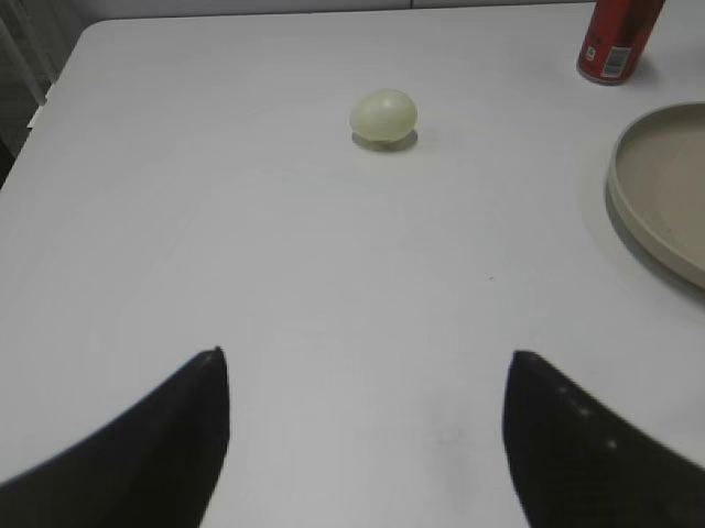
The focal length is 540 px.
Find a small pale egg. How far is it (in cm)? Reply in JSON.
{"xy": [384, 116], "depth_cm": 45.5}
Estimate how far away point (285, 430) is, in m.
0.327
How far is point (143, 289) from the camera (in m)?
0.394
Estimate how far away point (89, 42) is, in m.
0.616
